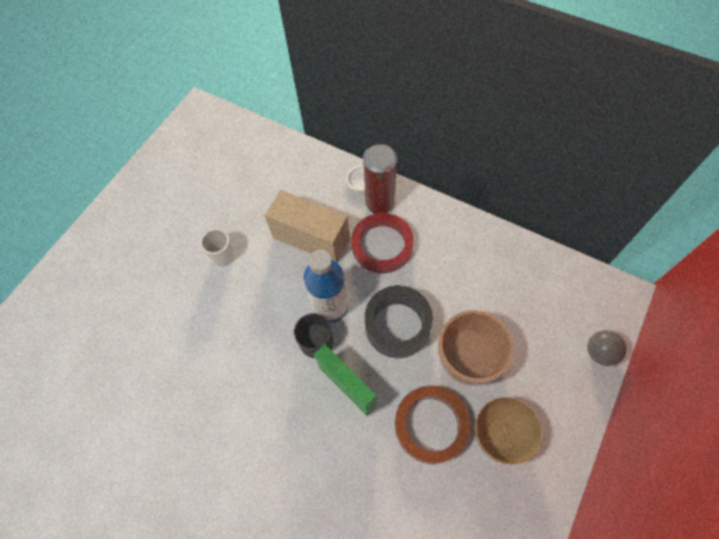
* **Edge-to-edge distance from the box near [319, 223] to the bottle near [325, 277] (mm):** 46 millimeters
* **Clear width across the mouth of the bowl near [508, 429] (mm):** 86 millimeters
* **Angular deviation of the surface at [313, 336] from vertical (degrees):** 90 deg
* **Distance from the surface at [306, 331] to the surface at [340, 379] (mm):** 131 millimeters
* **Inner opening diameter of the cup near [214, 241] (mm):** 40 millimeters
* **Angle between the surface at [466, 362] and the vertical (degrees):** 90 deg
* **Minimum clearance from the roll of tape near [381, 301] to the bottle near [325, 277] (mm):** 33 millimeters
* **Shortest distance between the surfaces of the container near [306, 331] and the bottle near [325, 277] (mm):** 7 millimeters
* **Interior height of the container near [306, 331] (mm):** 47 millimeters
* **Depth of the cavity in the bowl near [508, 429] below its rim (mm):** 45 millimeters
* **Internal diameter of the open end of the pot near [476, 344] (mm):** 96 millimeters
